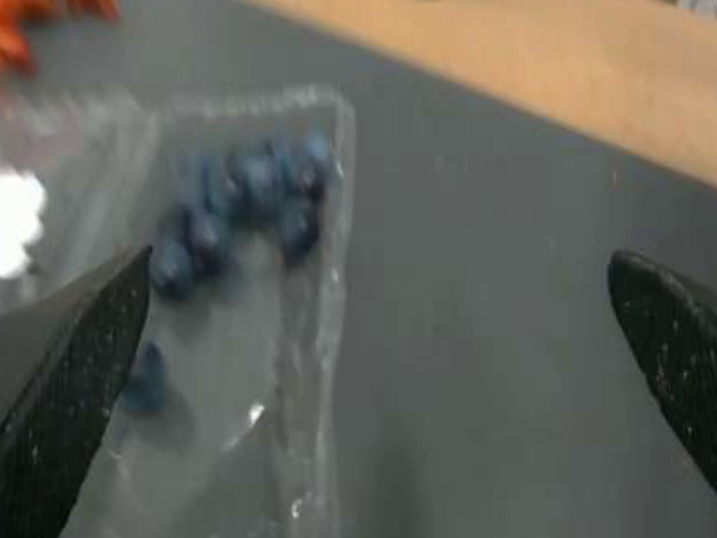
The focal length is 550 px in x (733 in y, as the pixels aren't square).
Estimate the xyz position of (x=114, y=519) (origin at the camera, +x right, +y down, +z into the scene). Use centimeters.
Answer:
(-8.4, 6.5, 18.8)

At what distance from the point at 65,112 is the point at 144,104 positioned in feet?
0.158

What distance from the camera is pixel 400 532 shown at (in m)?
0.197

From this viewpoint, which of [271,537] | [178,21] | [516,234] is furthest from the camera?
[178,21]

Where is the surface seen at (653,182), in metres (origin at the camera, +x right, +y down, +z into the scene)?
(0.184, -0.041, 0.349)

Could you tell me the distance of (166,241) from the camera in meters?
0.261

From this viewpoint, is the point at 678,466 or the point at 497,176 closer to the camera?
the point at 678,466

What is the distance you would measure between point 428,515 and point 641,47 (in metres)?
0.413

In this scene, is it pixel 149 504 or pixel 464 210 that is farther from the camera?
pixel 464 210

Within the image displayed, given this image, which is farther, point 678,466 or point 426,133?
point 426,133

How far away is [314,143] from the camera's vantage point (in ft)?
1.014

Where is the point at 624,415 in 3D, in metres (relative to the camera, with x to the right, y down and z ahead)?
(0.112, 0.046, 0.238)

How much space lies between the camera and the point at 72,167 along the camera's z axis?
0.301 m

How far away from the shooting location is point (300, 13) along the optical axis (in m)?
0.450

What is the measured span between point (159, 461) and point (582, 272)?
0.704 feet

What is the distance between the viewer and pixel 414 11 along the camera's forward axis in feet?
1.570

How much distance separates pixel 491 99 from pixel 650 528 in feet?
0.809

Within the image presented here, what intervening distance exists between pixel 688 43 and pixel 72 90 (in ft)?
1.662

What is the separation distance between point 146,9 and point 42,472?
41.2cm

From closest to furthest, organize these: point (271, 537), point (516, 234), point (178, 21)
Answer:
point (271, 537) < point (516, 234) < point (178, 21)

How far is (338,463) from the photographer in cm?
21.0

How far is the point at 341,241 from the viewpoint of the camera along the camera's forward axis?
28.6 centimetres

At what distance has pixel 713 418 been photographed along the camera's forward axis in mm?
91
